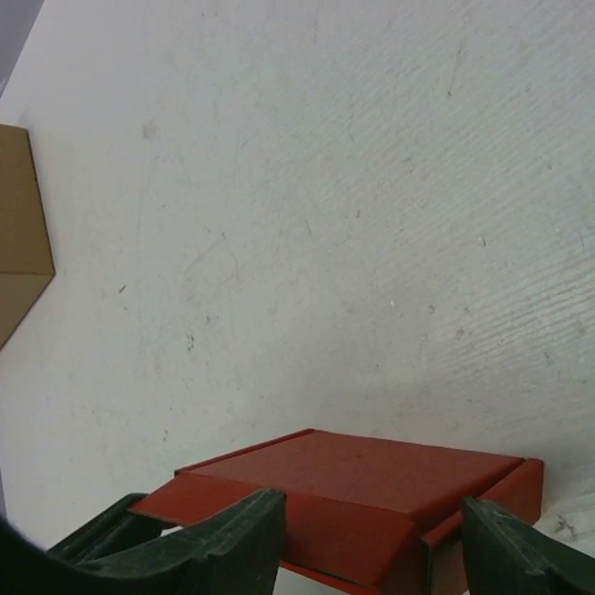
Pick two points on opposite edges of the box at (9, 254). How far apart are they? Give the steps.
Physical size ≈ 23.7 cm
Opposite edges: (9, 127), (9, 338)
Apparent size = 338 - 127 = 211 px
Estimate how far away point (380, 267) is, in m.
0.24
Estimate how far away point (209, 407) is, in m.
0.34
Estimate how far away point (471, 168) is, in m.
0.21
